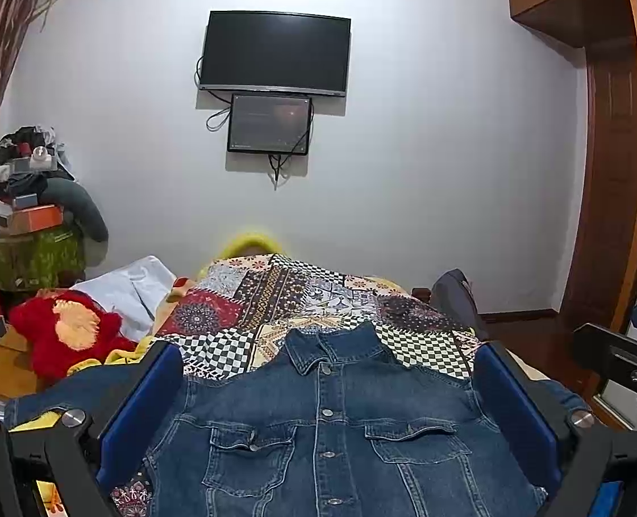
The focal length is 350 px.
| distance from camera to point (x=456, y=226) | 6.2 ft |
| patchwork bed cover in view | Yes |
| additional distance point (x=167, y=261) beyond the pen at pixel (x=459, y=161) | No pen visible |
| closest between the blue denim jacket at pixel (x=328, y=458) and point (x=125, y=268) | The blue denim jacket at pixel (x=328, y=458) |
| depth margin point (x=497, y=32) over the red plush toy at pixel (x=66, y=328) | 3.2 ft |
